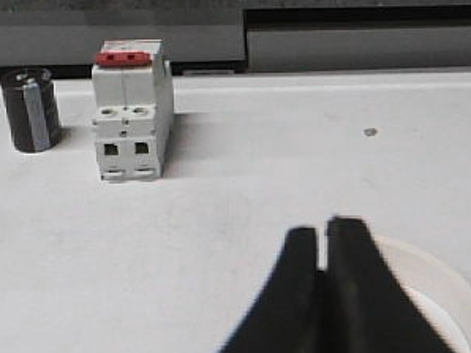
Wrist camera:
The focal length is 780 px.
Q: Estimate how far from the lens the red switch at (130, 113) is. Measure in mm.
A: about 449 millimeters
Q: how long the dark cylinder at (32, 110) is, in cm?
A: about 5.1 centimeters
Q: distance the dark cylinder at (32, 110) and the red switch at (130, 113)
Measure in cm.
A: about 7.4 centimeters
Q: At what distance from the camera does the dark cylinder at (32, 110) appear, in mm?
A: about 480 millimeters
